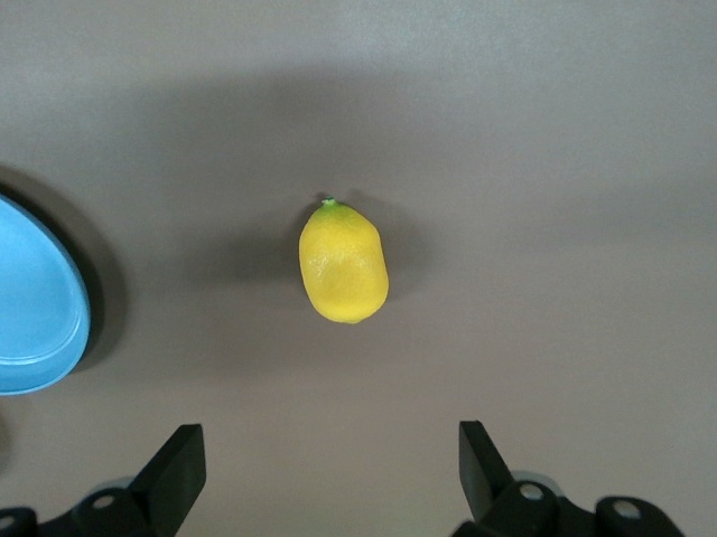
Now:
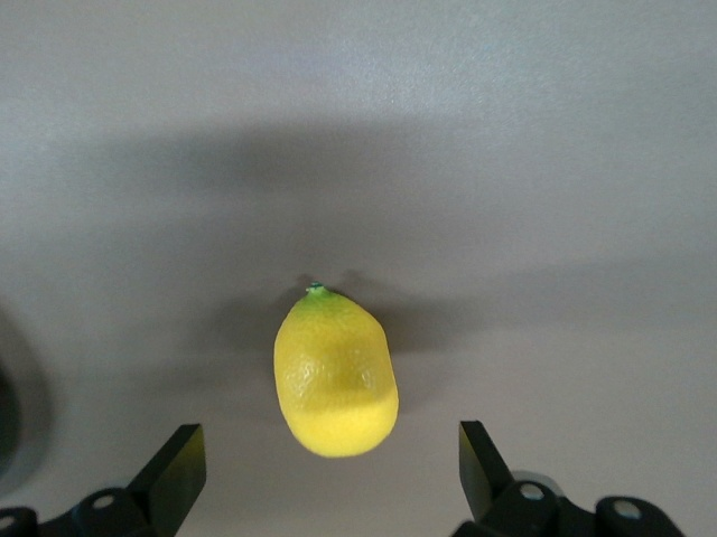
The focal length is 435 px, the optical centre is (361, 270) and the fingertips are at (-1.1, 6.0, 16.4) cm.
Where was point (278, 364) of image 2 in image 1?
[302, 252]
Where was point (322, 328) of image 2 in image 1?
[334, 227]
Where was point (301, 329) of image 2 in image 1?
[320, 228]
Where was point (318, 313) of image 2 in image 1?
[332, 217]
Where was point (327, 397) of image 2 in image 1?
[338, 276]
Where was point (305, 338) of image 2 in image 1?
[322, 234]
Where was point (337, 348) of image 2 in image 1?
[346, 240]
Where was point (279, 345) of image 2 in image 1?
[303, 239]
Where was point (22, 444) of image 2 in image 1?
[106, 325]
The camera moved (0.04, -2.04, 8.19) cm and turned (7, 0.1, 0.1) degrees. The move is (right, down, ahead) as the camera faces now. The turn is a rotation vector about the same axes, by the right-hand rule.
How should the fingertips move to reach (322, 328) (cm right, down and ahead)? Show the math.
In image 1: (334, 227)
Lens distortion: small
With the camera's turn undone = (334, 227) rotated by (-7, -0.1, -0.1) degrees = (333, 280)
Parallax in y = 280 − 328 = -48 px
Pixels from centre = 280 − 270 = 10 px
Depth = (focal length × move down − pixels from centre × move ahead) ÷ parallax = (435 × (-2.04) − 10 × 8.19) ÷ (-48) = (-887.4 − 81.9) ÷ (-48) = -969.3 ÷ (-48) = 20.2 cm
Right of the camera = (x − centre x) × depth ÷ focal length = (322 − 361) × 20.2 ÷ 435 = -1.8 cm
Down from the camera = (y − centre y) × depth ÷ focal length = (328 − 270) × 20.2 ÷ 435 = 2.7 cm
From the fingertips = (right, down, depth) − fingertips = (-1.8, 2.7, 20.2) − (-1.1, 6.0, 16.4) = (-0.7, -3.3, 3.8) cm
Would the fingertips close on that exact spot? no
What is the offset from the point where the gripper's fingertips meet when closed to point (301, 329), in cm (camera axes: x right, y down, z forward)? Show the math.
In image 1: (320, 228)
Lens distortion: small
With the camera's turn undone = (320, 228) rotated by (-7, -0.1, -0.1) degrees = (319, 281)
Parallax in y = 281 − 329 = -48 px
Pixels from centre = 281 − 270 = 11 px
Depth = (focal length × move down − pixels from centre × move ahead) ÷ parallax = (435 × (-2.04) − 11 × 8.19) ÷ (-48) = (-887.4 − 90.09) ÷ (-48) = -977.49 ÷ (-48) = 20.4 cm
Right of the camera = (x − centre x) × depth ÷ focal length = (301 − 361) × 20.4 ÷ 435 = -2.8 cm
Down from the camera = (y − centre y) × depth ÷ focal length = (329 − 270) × 20.4 ÷ 435 = 2.8 cm
From the fingertips = (right, down, depth) − fingertips = (-2.8, 2.8, 20.4) − (-1.1, 6.0, 16.4) = (-1.7, -3.2, 4.0) cm
Would the fingertips close on that exact spot? no
